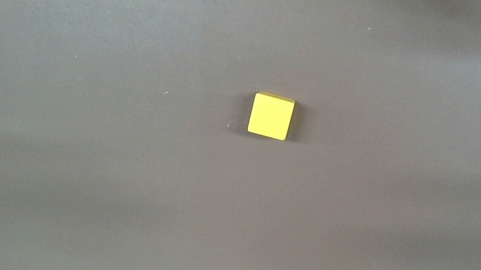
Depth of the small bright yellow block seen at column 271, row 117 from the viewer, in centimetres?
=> 49.6
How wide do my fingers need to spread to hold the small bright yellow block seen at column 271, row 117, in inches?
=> 1.9
